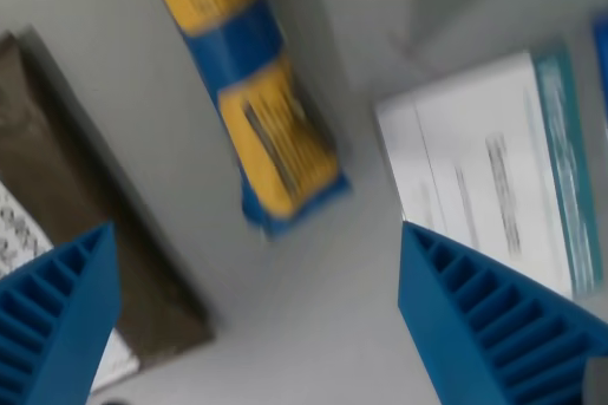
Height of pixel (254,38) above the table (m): 0.031
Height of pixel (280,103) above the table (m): 0.030
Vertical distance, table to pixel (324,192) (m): 0.022
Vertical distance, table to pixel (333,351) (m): 0.000
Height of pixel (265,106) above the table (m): 0.032
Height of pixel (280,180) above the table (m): 0.030
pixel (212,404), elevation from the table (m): 0.000
